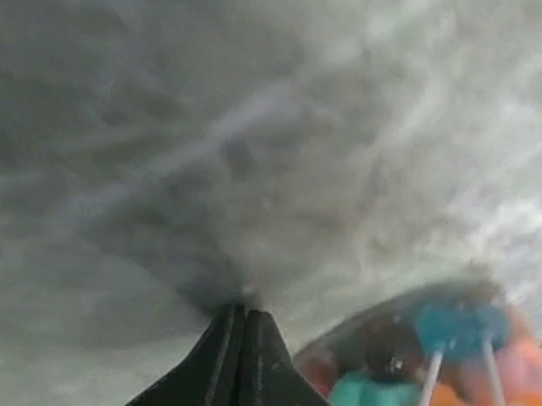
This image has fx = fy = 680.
Which sits in front relative to the camera, point (218, 314) or point (169, 147)? Reply in plain English. -> Pretty sure it's point (169, 147).
How far away does point (72, 213) sit from the point where this was shot (centimetres)? Reply in plain English. -> Roughly 11 cm from the viewpoint.
For point (513, 246) and point (199, 352), whose distance to the camera is larger? Reply in plain English. -> The more distant is point (513, 246).
Now determine: point (389, 283) or point (229, 316), which is farther from the camera? Reply in plain English. -> My answer is point (389, 283).
